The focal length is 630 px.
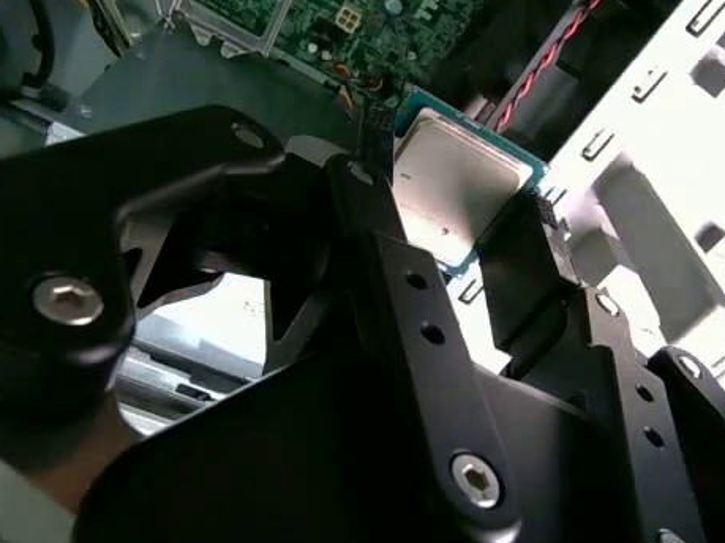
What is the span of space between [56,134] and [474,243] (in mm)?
141

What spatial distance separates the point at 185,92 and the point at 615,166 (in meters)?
0.252

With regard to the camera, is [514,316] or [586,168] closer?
[514,316]

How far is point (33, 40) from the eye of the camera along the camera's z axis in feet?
1.118

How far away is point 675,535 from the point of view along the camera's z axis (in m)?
0.073

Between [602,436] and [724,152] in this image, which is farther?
[724,152]

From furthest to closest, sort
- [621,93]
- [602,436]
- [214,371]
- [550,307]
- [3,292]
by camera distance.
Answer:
[214,371]
[621,93]
[550,307]
[602,436]
[3,292]

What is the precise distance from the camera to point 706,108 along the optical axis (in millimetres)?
350

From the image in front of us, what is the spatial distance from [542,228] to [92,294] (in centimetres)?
10.1

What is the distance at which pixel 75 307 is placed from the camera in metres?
0.067

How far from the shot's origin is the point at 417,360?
0.077 m

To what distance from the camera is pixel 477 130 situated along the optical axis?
5.60 inches

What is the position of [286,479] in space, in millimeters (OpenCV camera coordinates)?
(-8, 22, 66)

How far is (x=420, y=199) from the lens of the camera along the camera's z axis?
0.152 meters

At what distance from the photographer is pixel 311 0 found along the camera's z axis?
31.5 cm

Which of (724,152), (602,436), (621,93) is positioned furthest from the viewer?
(724,152)

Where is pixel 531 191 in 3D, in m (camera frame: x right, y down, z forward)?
(0.041, -0.019, 0.151)

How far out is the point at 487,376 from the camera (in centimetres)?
9.1

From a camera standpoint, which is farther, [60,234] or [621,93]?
[621,93]

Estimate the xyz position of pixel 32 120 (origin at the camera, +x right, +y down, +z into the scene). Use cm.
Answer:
(-18.4, -8.4, 36.2)

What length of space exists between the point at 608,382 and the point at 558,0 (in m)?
0.163

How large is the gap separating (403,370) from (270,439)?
1.7 cm

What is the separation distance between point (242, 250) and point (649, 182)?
33.8 cm
